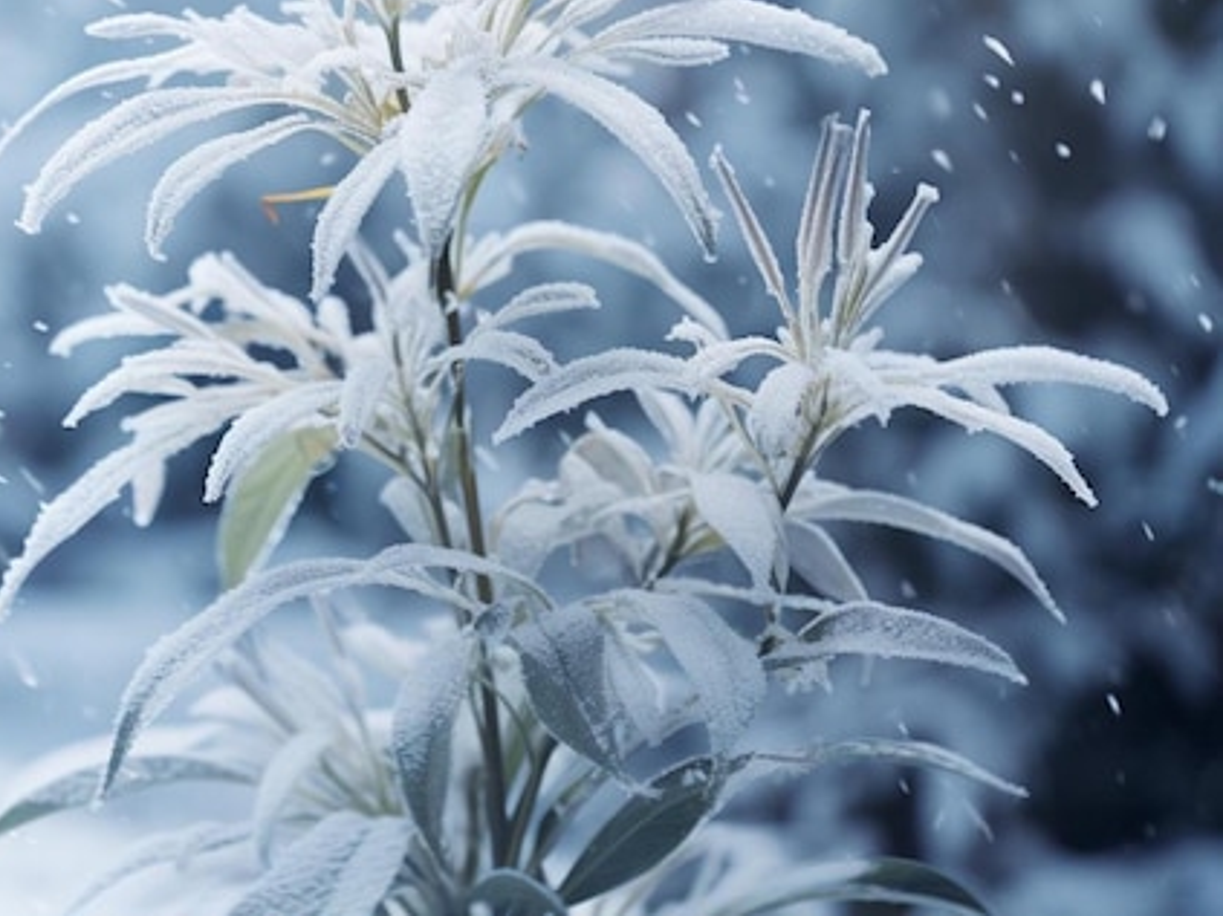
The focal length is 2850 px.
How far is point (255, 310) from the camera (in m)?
0.706
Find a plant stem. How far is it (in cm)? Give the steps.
Location: (478, 547)
Opposite edges: (449, 241), (501, 865)
Size in the image = sqrt((501 - 449)^2 + (865 - 241)^2) = 626 px
Real size ≈ 14.4 cm
Distance = focal length * real size / size in the image = 2850 * 14.4 / 626 = 65.6 cm
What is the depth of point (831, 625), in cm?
63.7
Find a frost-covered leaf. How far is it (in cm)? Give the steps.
Location: (276, 596)
Opposite edges: (119, 700), (490, 562)
Size in the image = sqrt((490 - 119)^2 + (700 - 562)^2) = 396 px
Real size ≈ 8.4 cm
Distance = focal length * real size / size in the image = 2850 * 8.4 / 396 = 60.5 cm
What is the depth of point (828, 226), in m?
0.624
